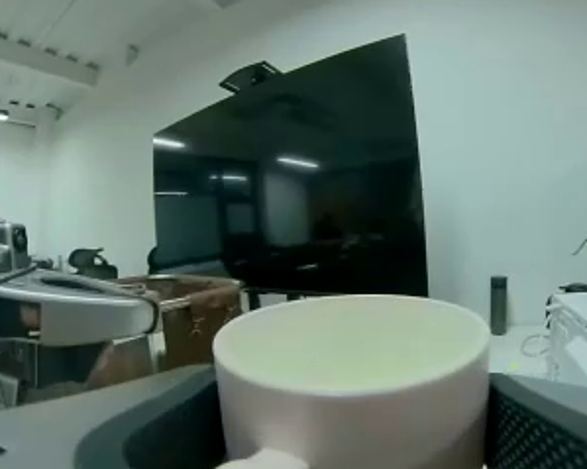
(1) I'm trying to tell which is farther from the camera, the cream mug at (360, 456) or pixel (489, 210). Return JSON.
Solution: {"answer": "pixel (489, 210)"}
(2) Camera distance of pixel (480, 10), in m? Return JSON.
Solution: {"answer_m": 0.964}
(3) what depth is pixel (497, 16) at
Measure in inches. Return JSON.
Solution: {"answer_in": 36.5}
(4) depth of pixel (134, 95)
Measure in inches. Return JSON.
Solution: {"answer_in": 88.9}
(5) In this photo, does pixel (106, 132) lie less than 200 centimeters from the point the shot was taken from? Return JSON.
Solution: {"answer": false}
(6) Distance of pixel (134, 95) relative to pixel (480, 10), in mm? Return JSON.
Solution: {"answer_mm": 2496}
